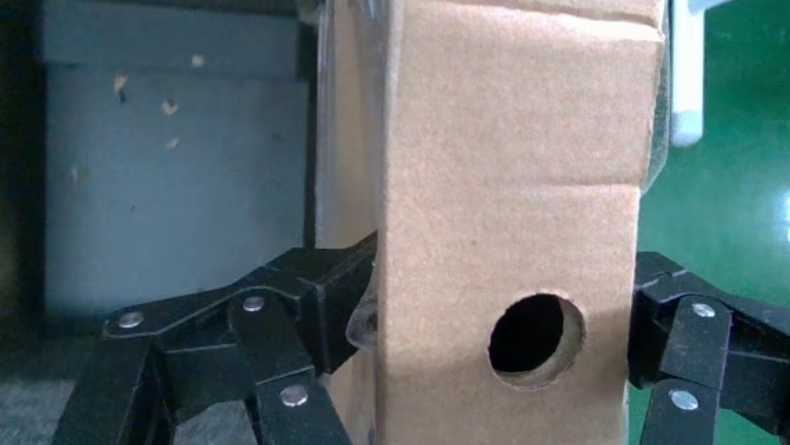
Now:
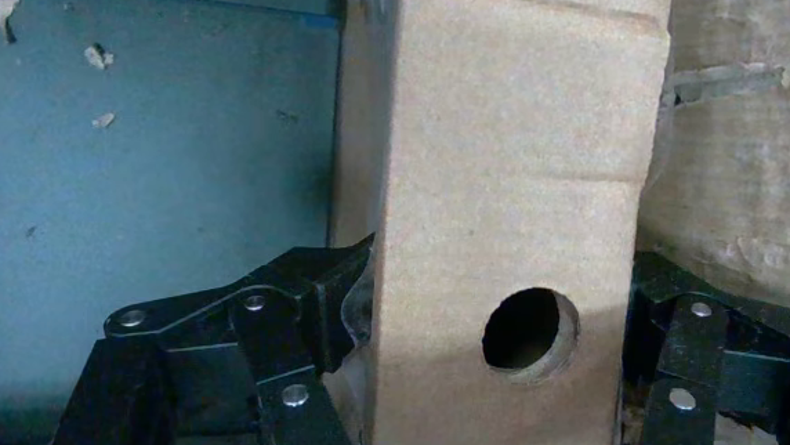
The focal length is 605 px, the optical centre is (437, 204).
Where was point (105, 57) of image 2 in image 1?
[173, 107]
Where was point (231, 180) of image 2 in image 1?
[245, 177]
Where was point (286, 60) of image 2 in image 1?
[276, 105]
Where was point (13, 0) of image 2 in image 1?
[123, 79]
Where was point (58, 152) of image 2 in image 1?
[147, 163]
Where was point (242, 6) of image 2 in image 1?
[249, 75]
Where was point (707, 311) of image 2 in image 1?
on the gripper
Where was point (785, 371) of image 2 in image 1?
on the gripper
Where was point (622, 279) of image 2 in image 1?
moved
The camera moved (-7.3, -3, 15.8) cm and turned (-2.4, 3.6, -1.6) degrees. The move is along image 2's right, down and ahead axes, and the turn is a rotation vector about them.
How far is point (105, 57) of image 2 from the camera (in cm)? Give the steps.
In image 1: (173, 107)
Lens distortion: small
Without the rotation = (173, 107) rotated by (2.4, -3.6, 1.6) degrees = (127, 69)
Parallax in x = 127 - 105 = 22 px
Pixels from centre = 127 - 437 = -310 px
Depth = (focal length * move right - pixels from centre * move ahead) / parallax = (605 * (-7.3) - (-310) * 15.8) / 22 = (-4416.5 - (-4898)) / 22 = 481.5 / 22 = 21.9 cm
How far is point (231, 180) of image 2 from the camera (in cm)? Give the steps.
In image 1: (245, 177)
Lens distortion: small
Without the rotation = (245, 177) rotated by (2.4, -3.6, 1.6) degrees = (203, 145)
Parallax in y = 145 - 180 = -35 px
Pixels from centre = 145 - 204 = -59 px
Depth = (focal length * move down - pixels from centre * move ahead) / parallax = (605 * (-3) - (-59) * 15.8) / (-35) = (-1815 - (-932.2)) / (-35) = -882.8 / (-35) = 25.2 cm
